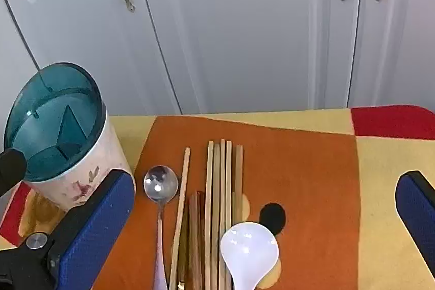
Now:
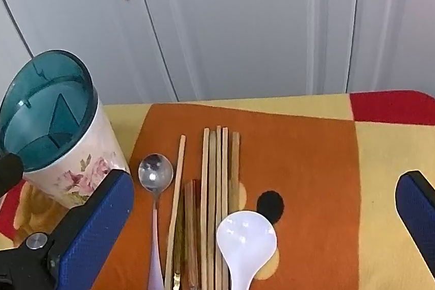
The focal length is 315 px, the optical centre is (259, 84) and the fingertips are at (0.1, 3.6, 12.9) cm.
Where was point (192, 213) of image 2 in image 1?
[197, 223]
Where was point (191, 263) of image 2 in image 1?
[195, 272]
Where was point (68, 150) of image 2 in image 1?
[76, 162]
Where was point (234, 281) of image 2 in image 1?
out of view
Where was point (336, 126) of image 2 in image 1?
[337, 140]
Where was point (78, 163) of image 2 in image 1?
[87, 174]
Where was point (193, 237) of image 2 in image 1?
[197, 247]
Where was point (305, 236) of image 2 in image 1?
[307, 245]
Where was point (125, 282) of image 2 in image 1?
[130, 288]
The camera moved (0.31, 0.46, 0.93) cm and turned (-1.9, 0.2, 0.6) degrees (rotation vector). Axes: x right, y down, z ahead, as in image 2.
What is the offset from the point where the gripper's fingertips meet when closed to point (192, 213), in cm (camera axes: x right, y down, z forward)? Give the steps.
Match in image 1: (197, 223)
Lens distortion: too large to triangulate
Depth ~ 28.2 cm
Right of the camera ~ -6.5 cm
Down from the camera ~ 12.4 cm
From the fingertips = (right, down, depth) - fingertips = (-6.5, 12.4, 28.2) - (0.1, 3.6, 12.9) = (-6.6, 8.8, 15.3) cm
If I closed now, would that point be between the fingertips? no
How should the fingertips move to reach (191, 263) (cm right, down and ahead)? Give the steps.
Match in image 1: (195, 272)
Lens distortion: too large to triangulate
Depth ~ 24.1 cm
Right of the camera ~ -6.0 cm
Down from the camera ~ 15.8 cm
From the fingertips = (right, down, depth) - fingertips = (-6.0, 15.8, 24.1) - (0.1, 3.6, 12.9) = (-6.1, 12.2, 11.2) cm
If I closed now, would that point be between the fingertips? no
